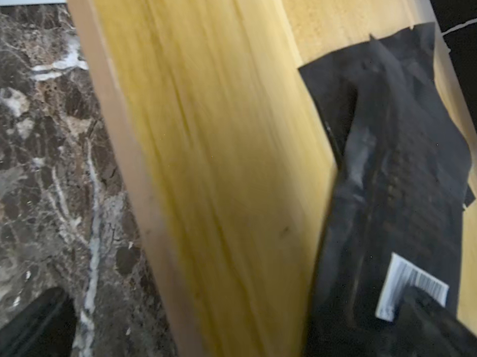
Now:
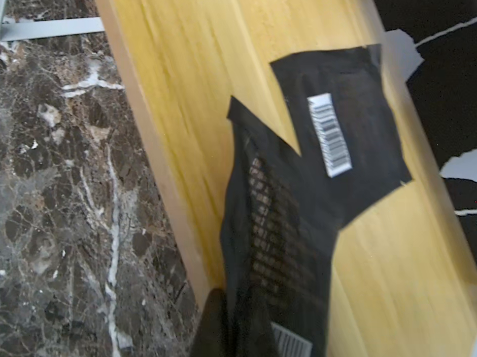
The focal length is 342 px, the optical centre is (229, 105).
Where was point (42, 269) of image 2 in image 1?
[0, 296]
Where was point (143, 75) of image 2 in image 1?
[117, 42]
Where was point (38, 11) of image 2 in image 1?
out of view
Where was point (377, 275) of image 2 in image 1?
hidden
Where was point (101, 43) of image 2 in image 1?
hidden
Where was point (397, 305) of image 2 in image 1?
out of view
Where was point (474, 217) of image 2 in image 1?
out of view
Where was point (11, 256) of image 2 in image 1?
out of view
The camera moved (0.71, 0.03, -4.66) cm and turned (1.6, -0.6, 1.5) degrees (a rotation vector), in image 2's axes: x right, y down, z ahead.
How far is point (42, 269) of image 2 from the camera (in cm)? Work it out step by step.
Match in image 1: (0, 296)
Lens distortion: small, but non-square pixels can throw off triangulation
Estimated depth: about 21.8 cm
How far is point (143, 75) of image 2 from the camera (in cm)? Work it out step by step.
Match in image 1: (117, 42)
Lens distortion: small
With the camera's turn undone = (117, 42) rotated by (-1.6, 0.6, -1.5) degrees = (120, 55)
Shift in x = 120 - 143 = -23 px
Pixels from centre = 120 - 229 = -109 px
Depth = (focal length * move right - pixels from centre * move ahead) / shift = (342 * 0.71 - (-109) * (-4.66)) / (-23) = (242.82 - 507.94) / (-23) = -265.12 / (-23) = 11.5 cm
